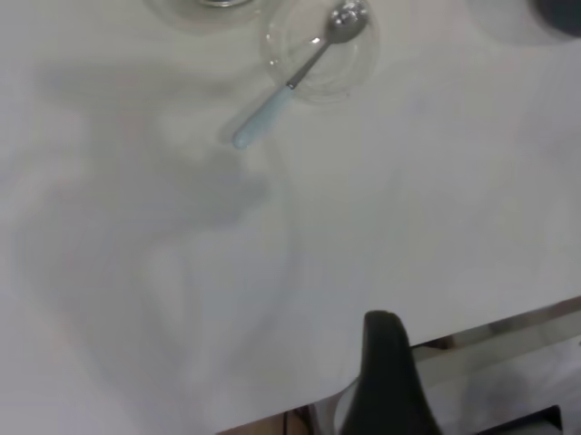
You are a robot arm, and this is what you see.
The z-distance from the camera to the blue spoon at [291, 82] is 17 inches.
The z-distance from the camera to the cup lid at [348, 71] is 18 inches.
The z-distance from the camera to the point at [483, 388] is 33 inches.
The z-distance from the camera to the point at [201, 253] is 18 inches.
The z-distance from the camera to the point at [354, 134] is 18 inches.
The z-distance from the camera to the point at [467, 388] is 33 inches.
